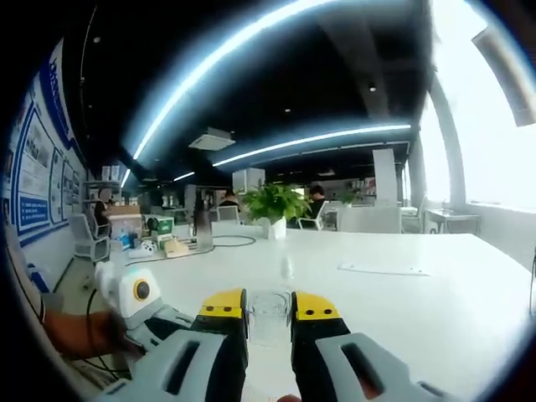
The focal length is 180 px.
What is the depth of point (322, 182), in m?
5.331
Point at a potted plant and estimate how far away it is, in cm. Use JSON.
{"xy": [273, 206], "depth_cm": 92.1}
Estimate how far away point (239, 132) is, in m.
3.673
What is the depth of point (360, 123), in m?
3.162
